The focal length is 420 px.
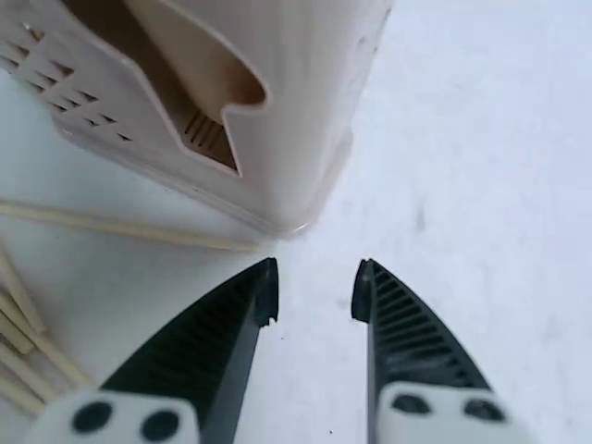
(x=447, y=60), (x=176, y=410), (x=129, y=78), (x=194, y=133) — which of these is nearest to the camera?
(x=176, y=410)

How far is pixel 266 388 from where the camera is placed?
0.186 metres

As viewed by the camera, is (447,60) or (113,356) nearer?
(113,356)

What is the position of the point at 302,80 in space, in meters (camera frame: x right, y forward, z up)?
(-0.001, 0.087, 0.029)

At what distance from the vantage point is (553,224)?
0.214 m

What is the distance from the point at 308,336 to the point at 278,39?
14.7 centimetres

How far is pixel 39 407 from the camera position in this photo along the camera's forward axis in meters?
0.178

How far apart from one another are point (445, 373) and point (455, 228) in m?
0.136

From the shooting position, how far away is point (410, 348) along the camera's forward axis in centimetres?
9.6

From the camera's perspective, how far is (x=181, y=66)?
0.352 feet

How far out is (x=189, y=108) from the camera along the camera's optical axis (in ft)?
0.443

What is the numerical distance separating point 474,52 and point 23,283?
0.268 meters

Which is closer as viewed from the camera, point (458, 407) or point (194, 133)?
point (458, 407)

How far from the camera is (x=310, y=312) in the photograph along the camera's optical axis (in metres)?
0.197

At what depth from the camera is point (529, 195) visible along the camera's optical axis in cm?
21.9

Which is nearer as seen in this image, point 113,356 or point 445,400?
point 445,400

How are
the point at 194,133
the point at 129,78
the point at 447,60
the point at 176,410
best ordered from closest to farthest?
the point at 176,410 < the point at 129,78 < the point at 194,133 < the point at 447,60

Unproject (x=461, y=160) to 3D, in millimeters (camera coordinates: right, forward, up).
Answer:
(84, 224, 33)

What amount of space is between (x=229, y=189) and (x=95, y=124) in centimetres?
6.5

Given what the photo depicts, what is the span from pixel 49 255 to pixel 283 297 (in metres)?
0.113

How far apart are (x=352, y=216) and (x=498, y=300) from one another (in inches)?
3.15

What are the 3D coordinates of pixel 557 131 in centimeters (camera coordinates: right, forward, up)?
(13.9, 23.1, 5.0)

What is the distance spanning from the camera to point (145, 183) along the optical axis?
213mm
